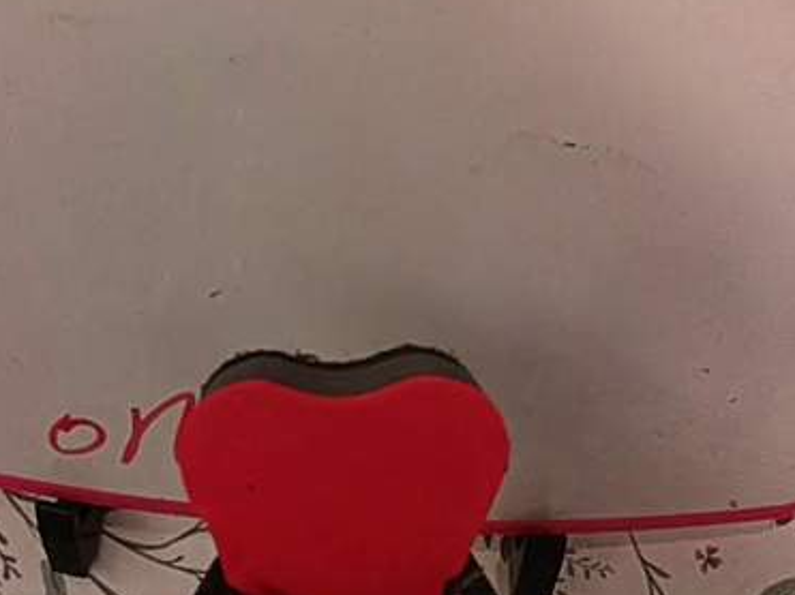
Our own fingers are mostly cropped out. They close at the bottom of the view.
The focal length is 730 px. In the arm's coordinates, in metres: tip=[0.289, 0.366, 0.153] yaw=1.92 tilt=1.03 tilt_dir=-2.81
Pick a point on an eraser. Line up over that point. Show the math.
Eraser: pixel (343, 480)
Spot straight below the gripper: (345, 581)
Gap right in the picture ~ 0.000 m
Gap up in the picture ~ 0.011 m
Picture right, in the arm's axes = (cos(yaw), sin(yaw)) = (cos(1.92), sin(1.92)) = (-0.342, 0.940)
Picture up, in the arm's axes = (-sin(yaw), cos(yaw)) = (-0.940, -0.342)
Move = gap right * picture right + gap up * picture up = 0.000 * (-0.342, 0.940) + 0.011 * (-0.940, -0.342) = (-0.010, -0.004) m
New position = tip + move = (0.289, 0.366) + (-0.010, -0.004) = (0.279, 0.362) m
Length of the move = sqrt((-0.010)**2 + (-0.004)**2) = 0.011 m
Already lined up (within 0.02 m)? 0.011 < 0.02, so yes
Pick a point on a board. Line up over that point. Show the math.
Board: pixel (354, 84)
Spot straight below the gripper: (345, 581)
Gap right in the picture ~ 0.004 m
Gap up in the picture ~ 0.087 m
Picture right, in the arm's axes = (cos(yaw), sin(yaw)) = (cos(1.92), sin(1.92)) = (-0.342, 0.940)
Picture up, in the arm's axes = (-sin(yaw), cos(yaw)) = (-0.940, -0.342)
Move = gap right * picture right + gap up * picture up = 0.004 * (-0.342, 0.940) + 0.087 * (-0.940, -0.342) = (-0.083, -0.026) m
New position = tip + move = (0.289, 0.366) + (-0.083, -0.026) = (0.206, 0.340) m
Length of the move = sqrt((-0.083)**2 + (-0.026)**2) = 0.087 m
Already lined up (within 0.02 m)? 0.087 >= 0.02, so no
